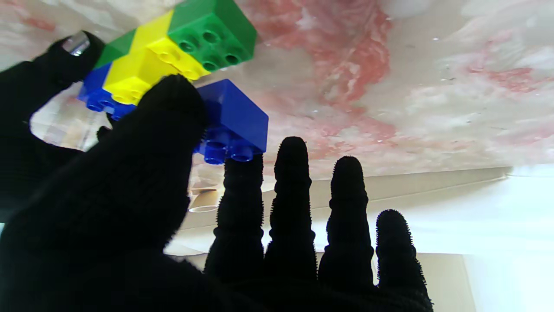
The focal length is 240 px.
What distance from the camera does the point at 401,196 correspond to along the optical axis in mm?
379

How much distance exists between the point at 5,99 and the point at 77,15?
0.060 m

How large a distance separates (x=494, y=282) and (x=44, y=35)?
0.494m

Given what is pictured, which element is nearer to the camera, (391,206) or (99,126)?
(99,126)

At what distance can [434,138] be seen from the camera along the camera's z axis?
26.3 cm

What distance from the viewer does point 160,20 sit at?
0.419 feet

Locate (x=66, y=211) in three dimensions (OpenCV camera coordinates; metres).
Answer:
(-0.044, 0.010, 0.048)

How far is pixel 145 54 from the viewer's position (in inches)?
4.81

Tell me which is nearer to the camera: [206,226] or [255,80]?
[255,80]

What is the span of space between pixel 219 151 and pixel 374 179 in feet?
1.179

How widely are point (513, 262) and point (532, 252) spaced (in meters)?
0.023

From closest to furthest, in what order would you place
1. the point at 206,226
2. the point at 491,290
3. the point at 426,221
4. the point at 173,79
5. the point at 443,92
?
the point at 173,79 → the point at 443,92 → the point at 491,290 → the point at 426,221 → the point at 206,226

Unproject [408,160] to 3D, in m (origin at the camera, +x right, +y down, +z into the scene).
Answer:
(0.183, 0.000, 0.338)

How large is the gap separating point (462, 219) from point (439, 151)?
0.360 ft

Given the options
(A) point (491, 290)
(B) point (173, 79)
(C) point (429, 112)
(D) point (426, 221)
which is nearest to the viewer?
(B) point (173, 79)

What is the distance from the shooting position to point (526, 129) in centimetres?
23.0

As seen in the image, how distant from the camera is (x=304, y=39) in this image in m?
0.143

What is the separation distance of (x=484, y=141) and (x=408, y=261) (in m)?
0.224

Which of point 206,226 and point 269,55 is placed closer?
point 269,55

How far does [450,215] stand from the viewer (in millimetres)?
334

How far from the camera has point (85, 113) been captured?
254 mm

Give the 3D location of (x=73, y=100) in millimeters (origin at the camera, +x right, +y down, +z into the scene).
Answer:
(-203, -58, 229)

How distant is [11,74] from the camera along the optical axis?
11.9 centimetres
